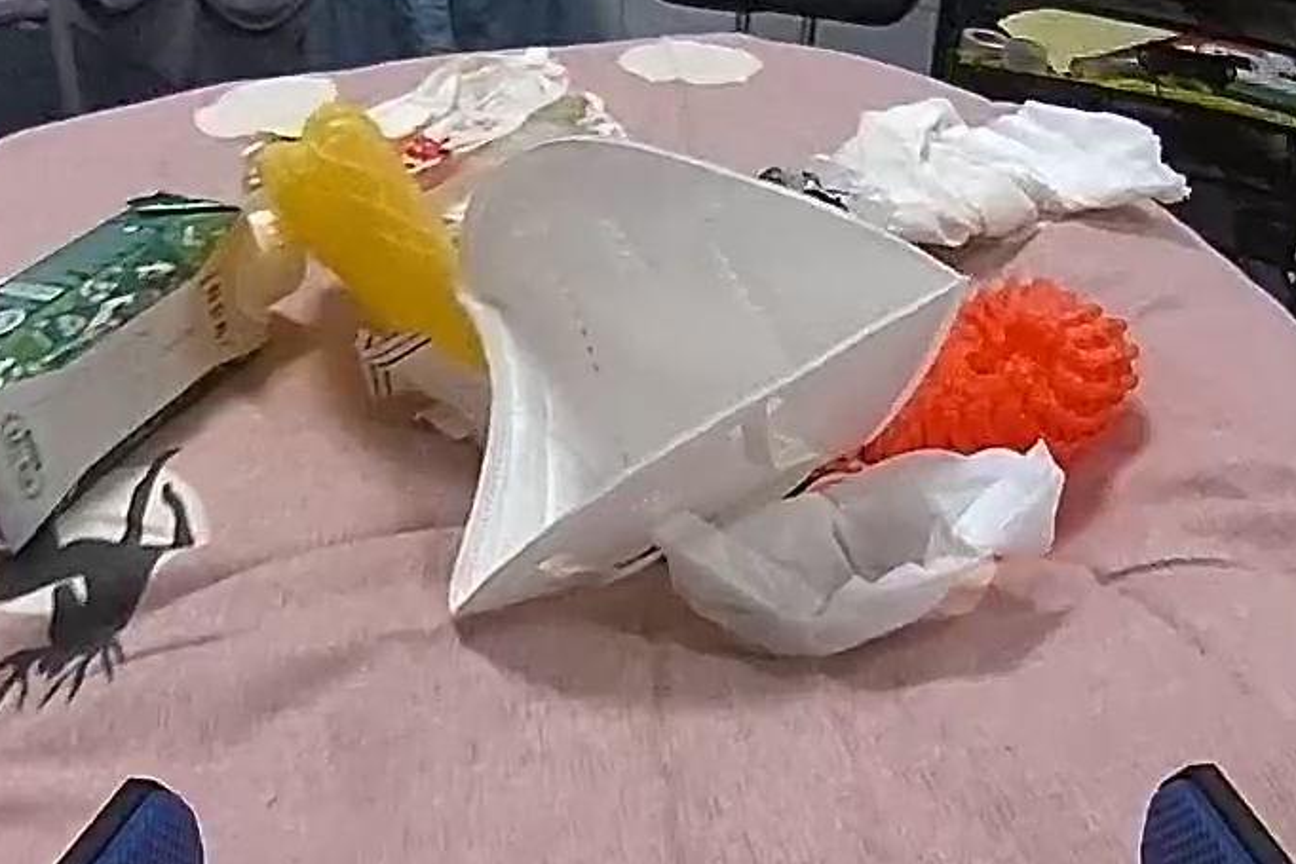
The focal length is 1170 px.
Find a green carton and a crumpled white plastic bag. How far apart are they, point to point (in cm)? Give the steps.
Green carton: pixel (69, 369), depth ≈ 25.4 cm
Crumpled white plastic bag: pixel (848, 549), depth ≈ 23.6 cm
Offset in the image plane ≈ 18.6 cm
Depth offset = 25.4 − 23.6 = 1.8 cm
Distance = √(offset in the image plane² + depth offset²) = √(18.6² + 1.8²) = 18.7 cm
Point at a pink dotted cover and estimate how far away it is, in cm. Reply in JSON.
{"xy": [487, 815], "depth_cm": 19.0}
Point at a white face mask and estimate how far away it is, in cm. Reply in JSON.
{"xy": [677, 359], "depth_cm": 25.7}
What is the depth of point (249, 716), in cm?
20.9
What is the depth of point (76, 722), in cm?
20.4
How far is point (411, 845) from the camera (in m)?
0.184
